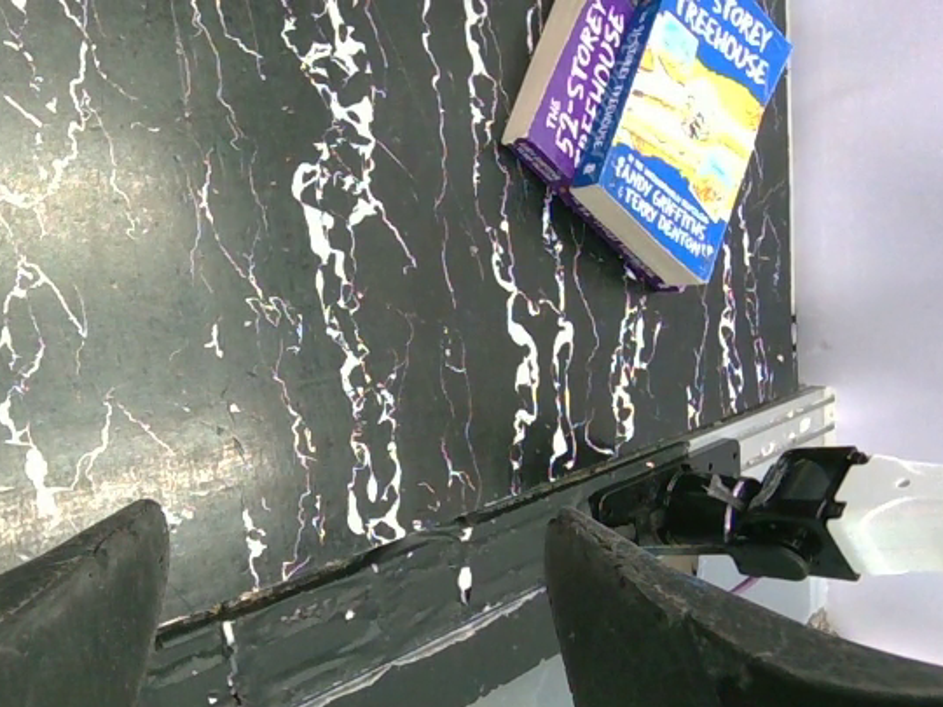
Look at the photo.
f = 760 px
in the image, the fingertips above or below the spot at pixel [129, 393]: Below
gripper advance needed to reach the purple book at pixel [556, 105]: 37 centimeters
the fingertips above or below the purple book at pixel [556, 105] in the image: Below
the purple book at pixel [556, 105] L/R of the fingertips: Right
